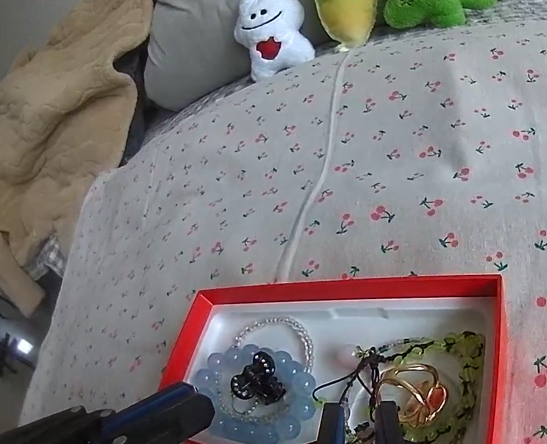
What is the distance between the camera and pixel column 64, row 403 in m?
0.361 m
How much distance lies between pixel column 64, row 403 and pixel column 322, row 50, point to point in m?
0.602 m
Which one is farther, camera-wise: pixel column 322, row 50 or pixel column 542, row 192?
pixel column 322, row 50
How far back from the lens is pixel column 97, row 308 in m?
0.447 m
